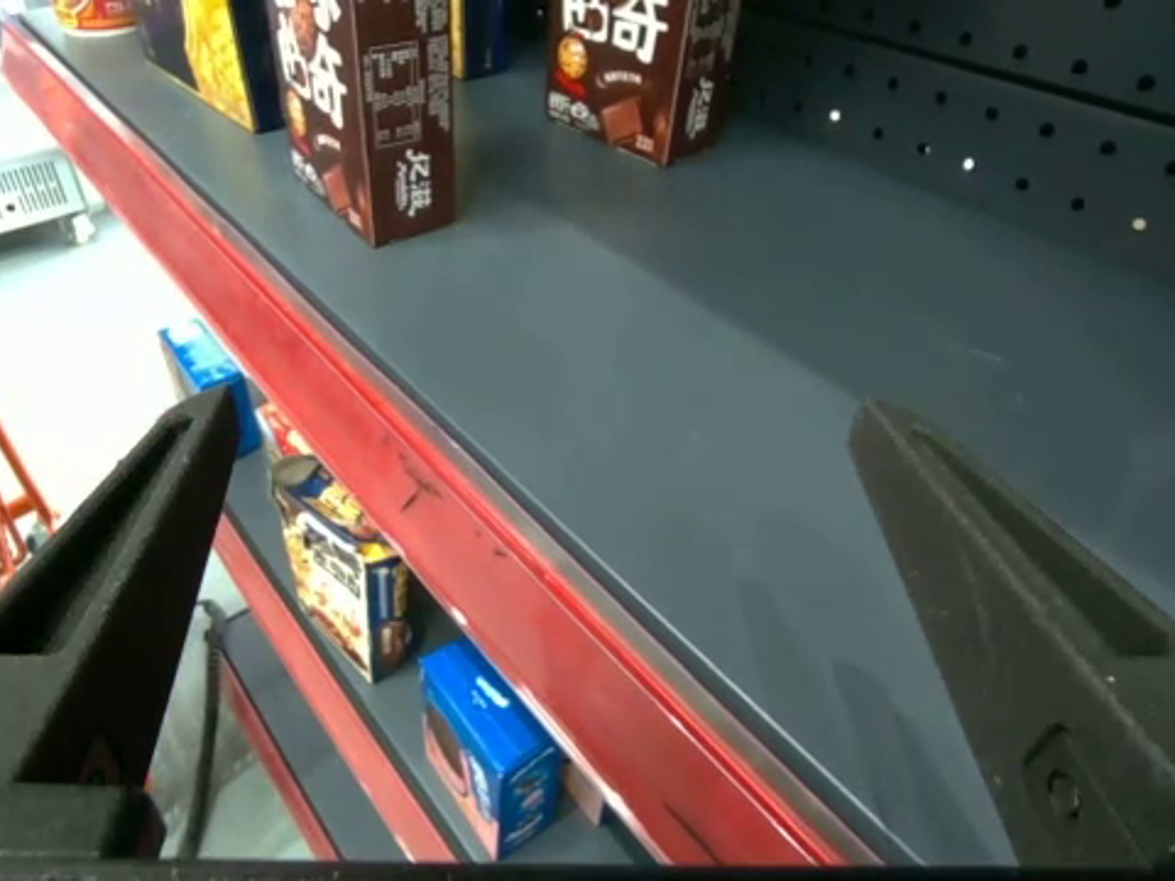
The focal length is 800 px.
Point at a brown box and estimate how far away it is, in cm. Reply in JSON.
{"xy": [640, 50], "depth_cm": 40.0}
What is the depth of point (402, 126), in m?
0.331
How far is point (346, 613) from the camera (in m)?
0.618
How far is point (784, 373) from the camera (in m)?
0.300
